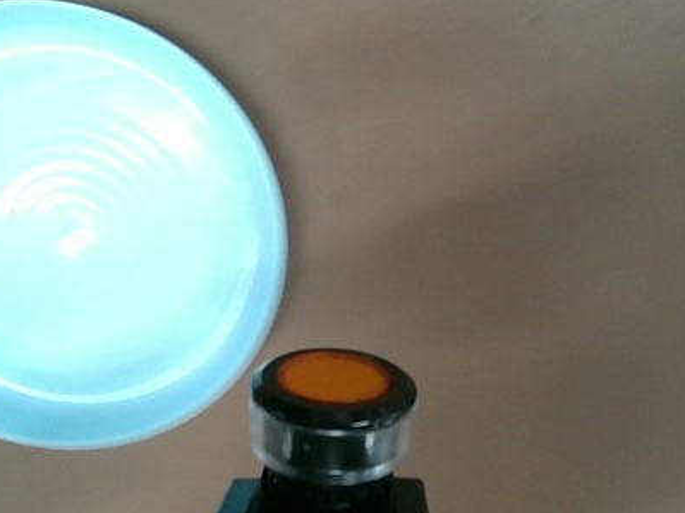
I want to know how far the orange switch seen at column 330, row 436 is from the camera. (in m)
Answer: 0.123 m
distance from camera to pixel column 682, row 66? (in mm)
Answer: 295 mm
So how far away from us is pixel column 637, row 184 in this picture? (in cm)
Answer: 30.5 cm
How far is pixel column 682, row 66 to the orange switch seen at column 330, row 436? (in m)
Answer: 0.259 m
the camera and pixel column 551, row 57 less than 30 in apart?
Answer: yes
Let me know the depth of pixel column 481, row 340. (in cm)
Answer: 31.7 cm
